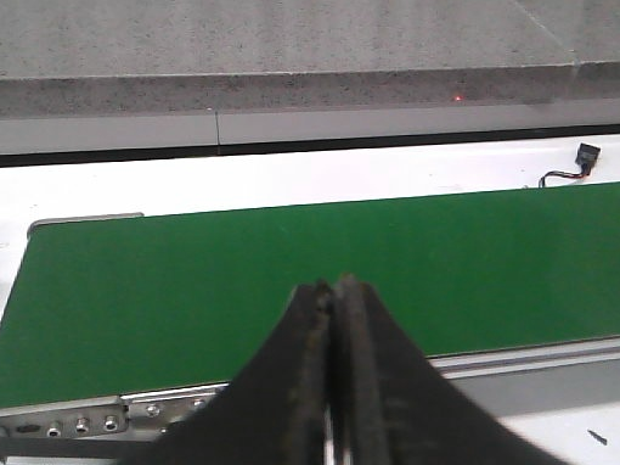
The distance from the camera to point (x=75, y=38) is 0.61 metres.
Point (x=83, y=399) is at a depth of 0.33 metres.
The depth at point (x=142, y=373) is 0.35 metres.
Measured from the camera, point (x=537, y=111) is 0.65 metres away.
The distance from the camera to point (x=382, y=261) is 0.41 metres.
The estimated depth of point (x=313, y=11) from the camera is 0.69 metres.
Taking depth into account, point (x=382, y=261) and point (x=83, y=399) are 0.20 metres apart.
